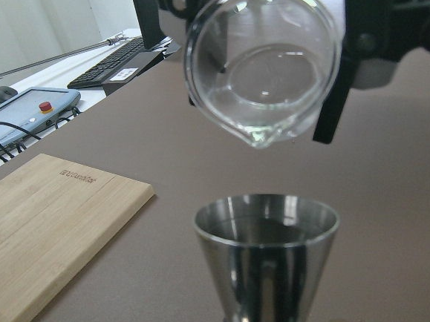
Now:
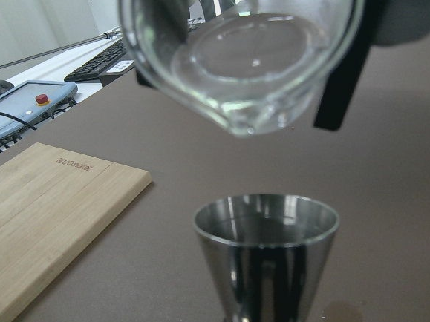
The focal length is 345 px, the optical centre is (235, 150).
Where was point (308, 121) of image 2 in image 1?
[308, 135]
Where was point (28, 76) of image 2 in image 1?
[32, 82]
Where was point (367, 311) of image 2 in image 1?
out of view
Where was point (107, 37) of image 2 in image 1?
[110, 43]
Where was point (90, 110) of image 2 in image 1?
[94, 120]
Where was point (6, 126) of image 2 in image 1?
[9, 134]
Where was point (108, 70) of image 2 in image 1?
[111, 78]
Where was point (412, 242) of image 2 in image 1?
[410, 260]
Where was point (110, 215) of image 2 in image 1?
[113, 228]
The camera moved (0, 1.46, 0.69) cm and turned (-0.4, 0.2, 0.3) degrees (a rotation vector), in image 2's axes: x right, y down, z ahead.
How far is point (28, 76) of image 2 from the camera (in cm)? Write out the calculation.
Match in image 1: (32, 82)
Lens distortion: small
Corrected for the turn = (32, 82) rotated by (0.4, -0.2, -0.3) degrees = (30, 80)
Disparity in y = 80 - 76 = 4 px, too small to triangulate
Depth by eye ≈ 118.2 cm
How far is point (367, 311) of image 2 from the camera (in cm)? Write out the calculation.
Match in image 1: out of view, so can't triangulate
Depth by eye ≈ 27.5 cm
